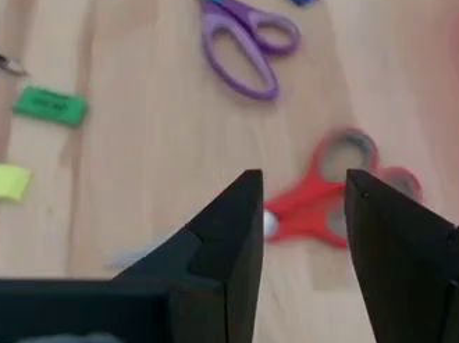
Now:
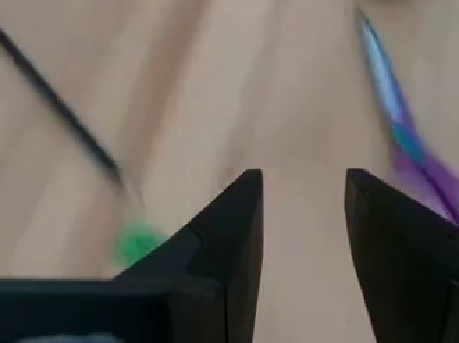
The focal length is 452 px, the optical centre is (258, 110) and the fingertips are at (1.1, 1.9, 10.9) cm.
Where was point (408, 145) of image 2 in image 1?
out of view
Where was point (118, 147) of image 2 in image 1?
[2, 47]
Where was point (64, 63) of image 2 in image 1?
out of view
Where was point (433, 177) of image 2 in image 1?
[229, 8]
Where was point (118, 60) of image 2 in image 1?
out of view
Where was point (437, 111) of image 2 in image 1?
out of view
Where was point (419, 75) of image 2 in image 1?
out of view
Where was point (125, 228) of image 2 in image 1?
[20, 93]
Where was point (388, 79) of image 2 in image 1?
out of view
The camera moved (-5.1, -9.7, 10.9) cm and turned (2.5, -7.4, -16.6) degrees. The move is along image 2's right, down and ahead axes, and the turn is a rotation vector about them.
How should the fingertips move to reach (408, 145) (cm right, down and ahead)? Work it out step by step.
In image 1: out of view, so can't triangulate
Depth ≈ 25.1 cm
Right of the camera = (x − centre x) × depth / focal length = (408 − 258) × 25.1 / 452 = 8.3 cm
Down from the camera = (y − centre y) × depth / focal length = (145 − 110) × 25.1 / 452 = 1.9 cm
From the fingertips = (right, down, depth) − fingertips = (8.3, 1.9, 25.1) − (1.1, 1.9, 10.9) = (7.2, 0.0, 14.2) cm
If I closed now, would that point be between the fingertips? no
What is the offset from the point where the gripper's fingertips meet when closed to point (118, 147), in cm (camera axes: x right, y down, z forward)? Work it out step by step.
In image 1: (2, 47)
Lens distortion: small
With the camera's turn undone = (2, 47) rotated by (-2.5, 7.4, 16.6) degrees = (99, 12)
Parallax in y = 12 − 147 = -135 px
Pixels from centre = 12 − 110 = -98 px
Depth = (focal length × move down − pixels from centre × move ahead) / parallax = (452 × (-9.7) − (-98) × 10.9) / (-135) = (-4384.4 − (-1068.2)) / (-135) = -3316.2 / (-135) = 24.6 cm
Right of the camera = (x − centre x) × depth / focal length = (118 − 258) × 24.6 / 452 = -7.6 cm
Down from the camera = (y − centre y) × depth / focal length = (147 − 110) × 24.6 / 452 = 2.0 cm
From the fingertips = (right, down, depth) − fingertips = (-7.6, 2.0, 24.6) − (1.1, 1.9, 10.9) = (-8.7, 0.1, 13.7) cm
If I closed now, would that point be between the fingertips? no
